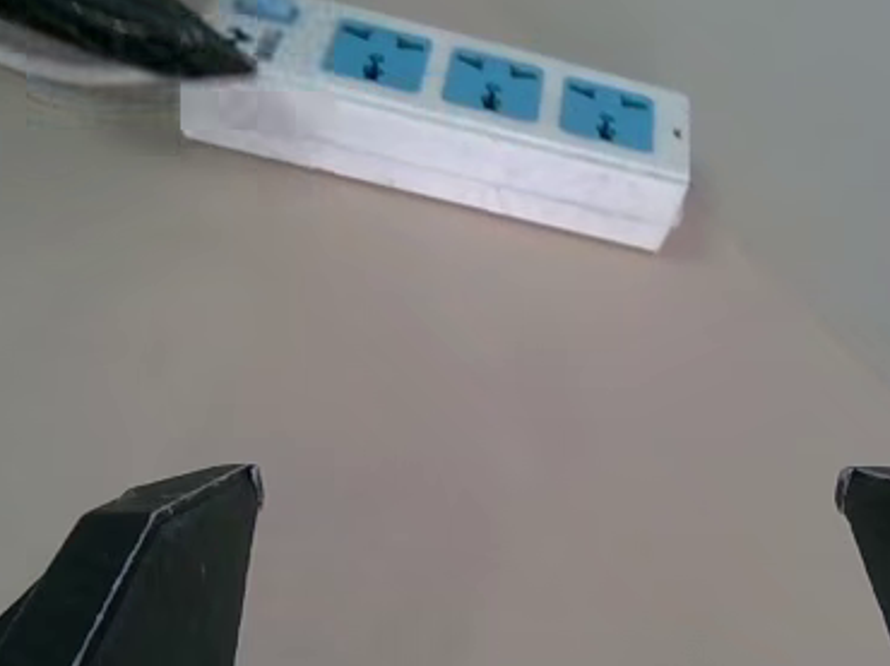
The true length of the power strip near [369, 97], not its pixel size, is 151mm.
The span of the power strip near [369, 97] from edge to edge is 60mm.
